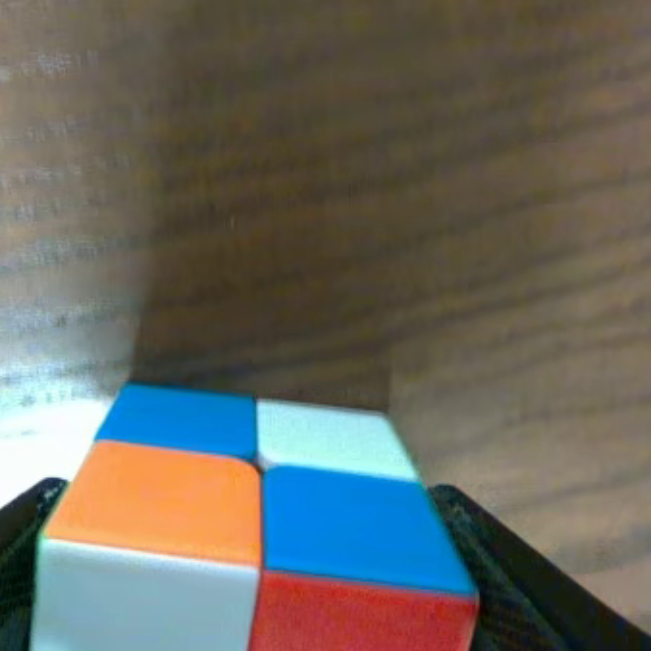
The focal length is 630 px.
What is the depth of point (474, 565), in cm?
7.5
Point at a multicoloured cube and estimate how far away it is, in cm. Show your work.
Location: (245, 534)
Opposite edges: (52, 518), (438, 518)
Size in the image = 438 - 52 = 386 px
Actual size: about 4.8 cm
Depth = focal length * actual size / size in the image = 630 * 4.8 / 386 = 7.8 cm
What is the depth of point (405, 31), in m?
0.103
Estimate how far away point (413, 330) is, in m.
0.114
